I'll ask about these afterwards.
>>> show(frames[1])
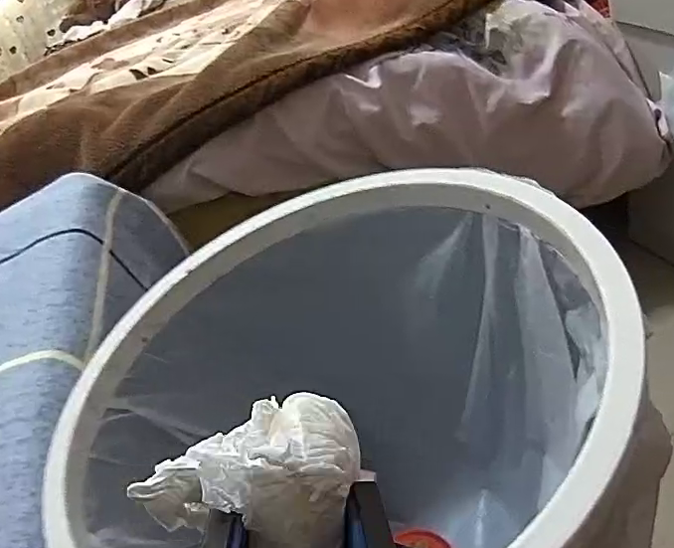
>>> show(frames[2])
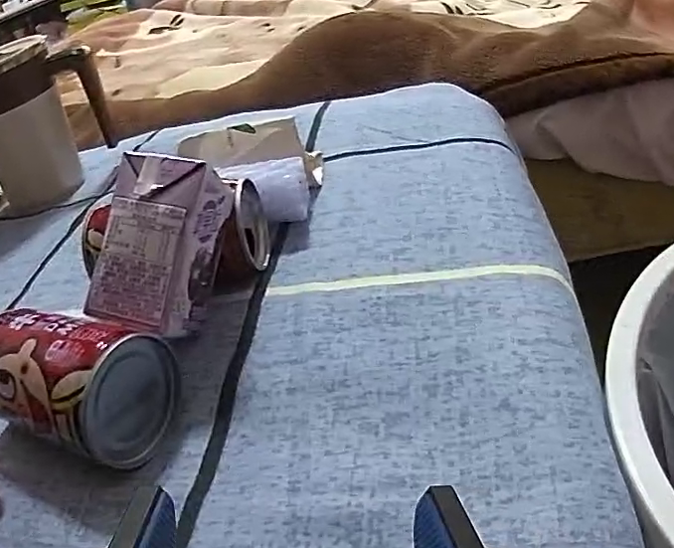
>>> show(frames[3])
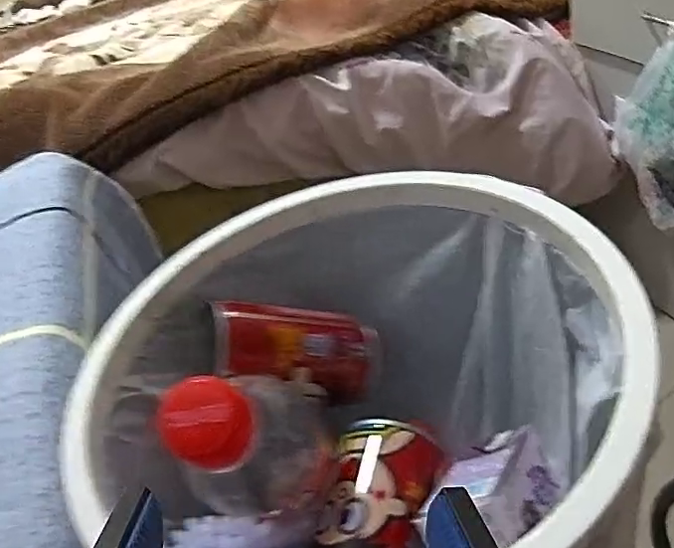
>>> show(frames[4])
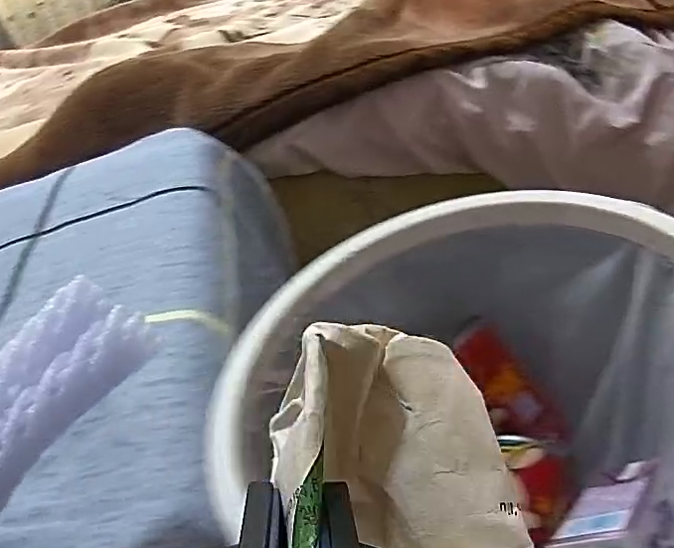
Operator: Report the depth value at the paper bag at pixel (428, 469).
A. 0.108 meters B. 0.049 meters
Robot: A. 0.108 meters
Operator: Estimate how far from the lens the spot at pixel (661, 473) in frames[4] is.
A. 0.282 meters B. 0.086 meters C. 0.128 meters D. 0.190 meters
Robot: A. 0.282 meters
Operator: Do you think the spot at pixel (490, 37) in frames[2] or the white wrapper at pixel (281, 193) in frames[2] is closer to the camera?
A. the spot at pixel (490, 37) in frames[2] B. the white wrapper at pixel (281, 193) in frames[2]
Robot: B. the white wrapper at pixel (281, 193) in frames[2]
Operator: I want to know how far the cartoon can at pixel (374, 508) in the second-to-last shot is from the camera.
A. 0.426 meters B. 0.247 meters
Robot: B. 0.247 meters
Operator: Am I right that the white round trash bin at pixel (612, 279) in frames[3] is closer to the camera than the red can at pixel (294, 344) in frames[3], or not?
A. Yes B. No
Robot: A. Yes
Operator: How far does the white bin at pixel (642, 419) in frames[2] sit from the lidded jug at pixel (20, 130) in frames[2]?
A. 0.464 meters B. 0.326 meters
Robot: A. 0.464 meters
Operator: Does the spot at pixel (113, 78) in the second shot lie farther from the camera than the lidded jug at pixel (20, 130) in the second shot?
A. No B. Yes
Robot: B. Yes
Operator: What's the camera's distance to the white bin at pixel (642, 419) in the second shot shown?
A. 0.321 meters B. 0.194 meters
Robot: B. 0.194 meters
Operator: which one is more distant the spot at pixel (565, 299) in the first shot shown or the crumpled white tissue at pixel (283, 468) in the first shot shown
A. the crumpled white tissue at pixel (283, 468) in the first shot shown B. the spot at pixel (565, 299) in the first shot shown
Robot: B. the spot at pixel (565, 299) in the first shot shown
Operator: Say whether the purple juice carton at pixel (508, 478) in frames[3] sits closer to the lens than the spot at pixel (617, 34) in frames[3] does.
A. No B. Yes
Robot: B. Yes
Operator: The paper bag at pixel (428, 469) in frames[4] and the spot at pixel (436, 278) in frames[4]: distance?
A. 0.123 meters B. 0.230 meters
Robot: B. 0.230 meters
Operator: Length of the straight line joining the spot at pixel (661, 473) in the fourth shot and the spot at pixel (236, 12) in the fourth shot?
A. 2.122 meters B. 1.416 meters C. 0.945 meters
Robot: B. 1.416 meters
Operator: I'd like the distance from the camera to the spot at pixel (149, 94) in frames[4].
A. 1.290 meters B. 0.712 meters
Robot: B. 0.712 meters
